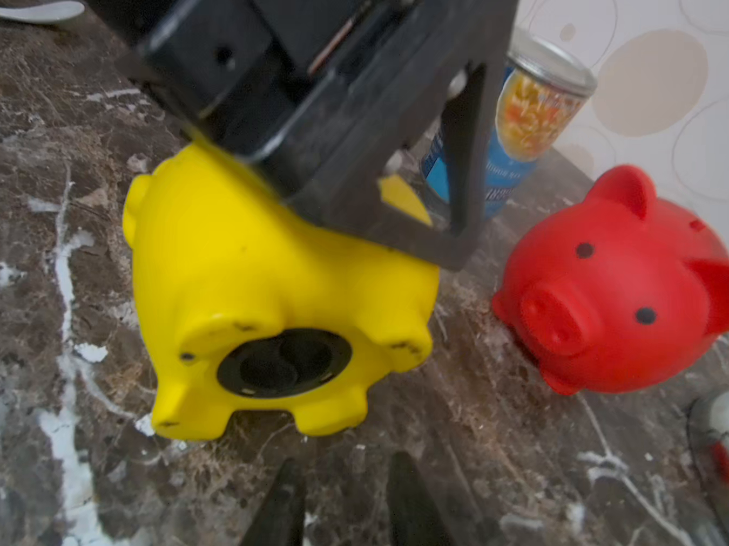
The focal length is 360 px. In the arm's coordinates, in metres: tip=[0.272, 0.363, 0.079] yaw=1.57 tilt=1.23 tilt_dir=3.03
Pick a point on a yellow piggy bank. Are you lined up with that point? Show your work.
Yellow piggy bank: pixel (284, 311)
Where the gripper would land if lowered straight down: (294, 525)
Error right in the image ≈ -0.024 m
Error up in the image ≈ 0.028 m
Image right, in the arm's axes = (cos(yaw), sin(yaw)) = (cos(1.57), sin(1.57)) = (0.001, 1.000)
Image up, in the arm's axes = (-sin(yaw), cos(yaw)) = (-1.000, 0.001)
Move = error right * image right + error up * image up = -0.024 * (0.001, 1.000) + 0.028 * (-1.000, 0.001) = (-0.028, -0.024) m
New position = tip + move = (0.272, 0.363) + (-0.028, -0.024) = (0.244, 0.339) m
Distance to move = sqrt((-0.028)^2 + (-0.024)^2) = 0.037 m
Lined up (within 0.02 m)? 0.037 >= 0.02, so no
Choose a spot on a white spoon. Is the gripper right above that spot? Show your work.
White spoon: pixel (57, 12)
Where the gripper would land if lowered straight down: (294, 525)
Error right in the image ≈ -0.221 m
Error up in the image ≈ 0.291 m
Image right, in the arm's axes = (cos(yaw), sin(yaw)) = (cos(1.57), sin(1.57)) = (0.001, 1.000)
Image up, in the arm's axes = (-sin(yaw), cos(yaw)) = (-1.000, 0.001)
Move = error right * image right + error up * image up = -0.221 * (0.001, 1.000) + 0.291 * (-1.000, 0.001) = (-0.291, -0.221) m
New position = tip + move = (0.272, 0.363) + (-0.291, -0.221) = (-0.019, 0.142) m
Distance to move = sqrt((-0.291)^2 + (-0.221)^2) = 0.365 m
Lined up (within 0.02 m)? 0.365 >= 0.02, so no
